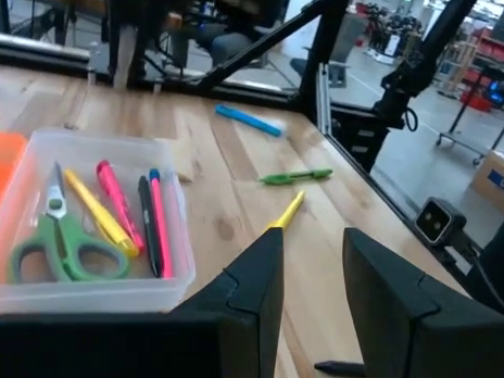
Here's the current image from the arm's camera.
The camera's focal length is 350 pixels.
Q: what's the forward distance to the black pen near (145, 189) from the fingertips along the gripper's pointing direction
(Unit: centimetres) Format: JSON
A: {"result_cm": 24.4}
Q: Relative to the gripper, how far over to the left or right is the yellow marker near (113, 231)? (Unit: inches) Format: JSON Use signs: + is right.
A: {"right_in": -6.2}
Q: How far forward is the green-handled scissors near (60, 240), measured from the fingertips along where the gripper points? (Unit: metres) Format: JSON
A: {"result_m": 0.145}
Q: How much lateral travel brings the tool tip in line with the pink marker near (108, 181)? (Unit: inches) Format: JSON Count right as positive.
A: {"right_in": -7.5}
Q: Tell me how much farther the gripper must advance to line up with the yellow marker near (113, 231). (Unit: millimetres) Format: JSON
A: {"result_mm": 167}
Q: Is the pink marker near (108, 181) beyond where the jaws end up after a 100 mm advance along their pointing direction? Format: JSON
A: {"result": true}
